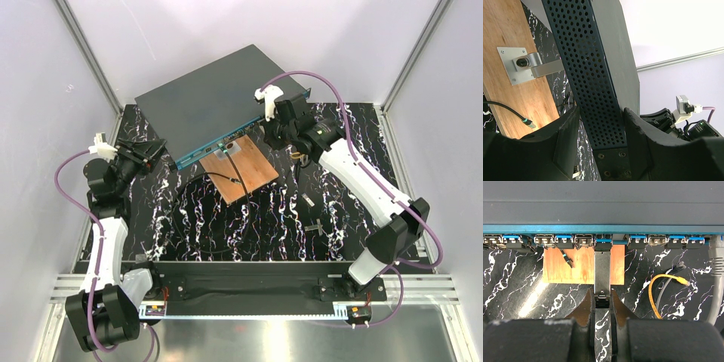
Looking at this photo, what's the depth of the plug at (x=602, y=268), in mm? Answer: The depth is 129 millimeters.
So which is further, the spot at (x=588, y=213) or the spot at (x=501, y=297)? Answer: My answer is the spot at (x=501, y=297).
The spot at (x=710, y=293) vs the spot at (x=569, y=219), which is nearer the lens? Answer: The spot at (x=569, y=219) is nearer the lens.
